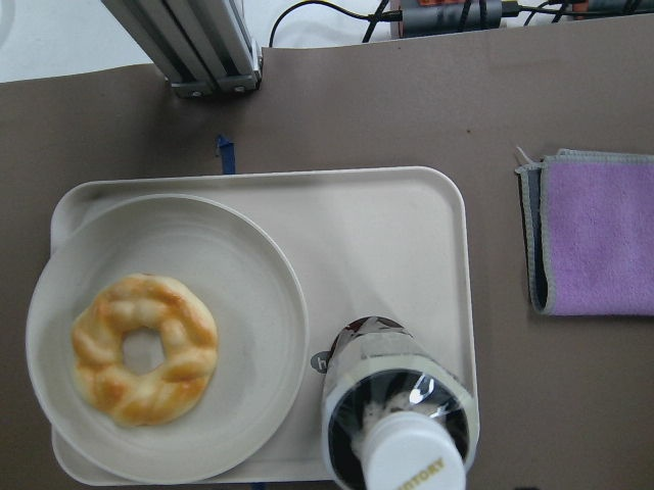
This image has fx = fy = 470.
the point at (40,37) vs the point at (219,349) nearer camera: The point at (219,349)
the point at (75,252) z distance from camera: 336 mm
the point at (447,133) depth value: 362 mm
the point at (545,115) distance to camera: 362 mm
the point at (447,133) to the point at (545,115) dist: 76 mm
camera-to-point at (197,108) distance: 367 mm
